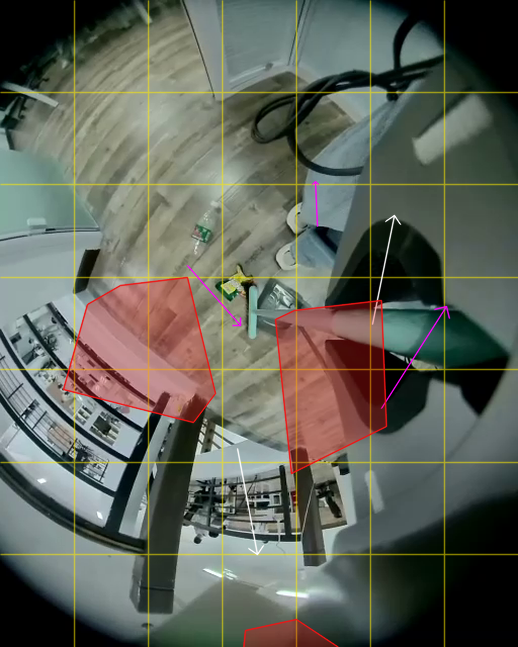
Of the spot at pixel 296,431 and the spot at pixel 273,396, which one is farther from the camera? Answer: The spot at pixel 296,431.
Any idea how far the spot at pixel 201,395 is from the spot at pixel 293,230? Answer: Around 1183 mm.
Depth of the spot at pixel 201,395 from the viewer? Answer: Around 1048 mm.
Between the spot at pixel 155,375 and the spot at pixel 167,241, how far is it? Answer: Around 777 mm.
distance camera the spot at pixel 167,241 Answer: Around 610 mm.
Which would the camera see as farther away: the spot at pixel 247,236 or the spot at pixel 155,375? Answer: The spot at pixel 155,375.
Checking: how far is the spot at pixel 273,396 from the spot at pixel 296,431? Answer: Around 654 mm.
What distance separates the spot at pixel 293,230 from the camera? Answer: Around 596 mm.
